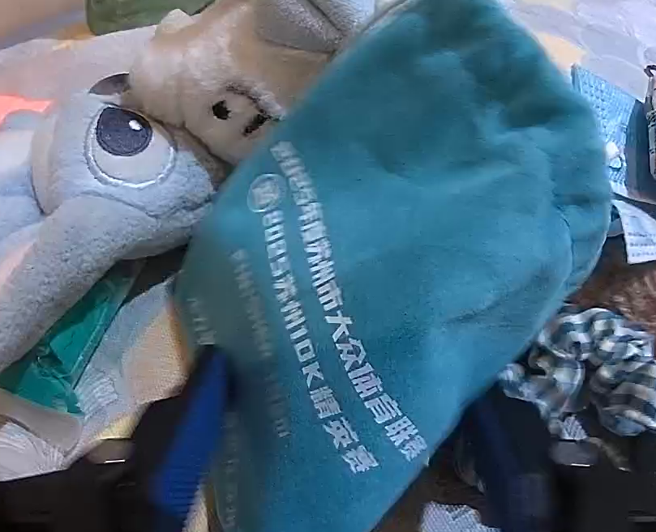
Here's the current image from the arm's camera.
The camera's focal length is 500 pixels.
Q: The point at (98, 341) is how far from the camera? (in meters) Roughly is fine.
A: 0.14 m.
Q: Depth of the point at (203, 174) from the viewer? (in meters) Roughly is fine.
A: 0.14 m.
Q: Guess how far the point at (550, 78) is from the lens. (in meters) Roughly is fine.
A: 0.08 m.
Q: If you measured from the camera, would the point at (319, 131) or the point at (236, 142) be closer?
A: The point at (319, 131).
